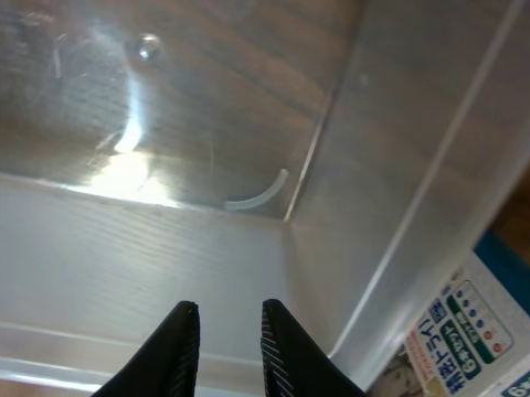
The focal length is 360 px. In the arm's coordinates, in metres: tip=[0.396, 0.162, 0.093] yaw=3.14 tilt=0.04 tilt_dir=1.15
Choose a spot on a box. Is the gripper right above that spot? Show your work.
Box: pixel (494, 342)
Going straight down, the gripper lands at: (228, 174)
Gap right in the picture ≈ 0.113 m
Gap up in the picture ≈ -0.048 m
Picture right, in the arm's axes = (cos(yaw), sin(yaw)) = (cos(3.14), sin(3.14)) = (-1.000, 0.002)
Picture up, in the arm's axes = (-sin(yaw), cos(yaw)) = (-0.002, -1.000)
Move = gap right × picture right + gap up × picture up = 0.113 × (-1.000, 0.002) + (-0.048) × (-0.002, -1.000) = (-0.113, 0.048) m
Target = tip + move = (0.396, 0.162) + (-0.113, 0.048) = (0.283, 0.210) m
Distance to move = √((-0.113)² + 0.048²) = 0.123 m
Lined up (within 0.02 m)? 0.123 ≥ 0.02, so no
